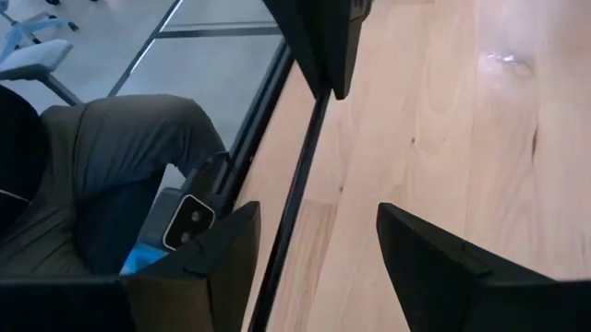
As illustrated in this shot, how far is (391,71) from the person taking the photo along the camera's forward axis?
0.986 ft

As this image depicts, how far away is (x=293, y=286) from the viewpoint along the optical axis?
8.79 inches

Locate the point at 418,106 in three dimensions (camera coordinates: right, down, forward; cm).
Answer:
(11.3, -5.2, 27.2)

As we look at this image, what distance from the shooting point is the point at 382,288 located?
0.677 feet

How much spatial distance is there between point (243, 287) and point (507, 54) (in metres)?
0.31

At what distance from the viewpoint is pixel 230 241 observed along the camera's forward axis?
0.07 meters

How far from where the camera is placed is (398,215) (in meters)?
0.09

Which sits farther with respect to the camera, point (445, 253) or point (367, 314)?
point (367, 314)

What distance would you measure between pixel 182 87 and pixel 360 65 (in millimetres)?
1574

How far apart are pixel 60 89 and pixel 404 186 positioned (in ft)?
3.08

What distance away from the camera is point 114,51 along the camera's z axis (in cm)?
211.3

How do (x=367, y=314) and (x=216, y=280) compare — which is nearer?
(x=216, y=280)

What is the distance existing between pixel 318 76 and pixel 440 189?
0.488 ft

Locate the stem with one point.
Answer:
(297, 180)

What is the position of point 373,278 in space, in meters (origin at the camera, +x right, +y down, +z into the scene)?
(0.056, 0.082, 0.211)

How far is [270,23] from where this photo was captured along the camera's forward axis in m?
1.76

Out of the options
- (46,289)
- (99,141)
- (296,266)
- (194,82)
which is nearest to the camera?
(46,289)

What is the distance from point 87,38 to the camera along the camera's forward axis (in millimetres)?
2325
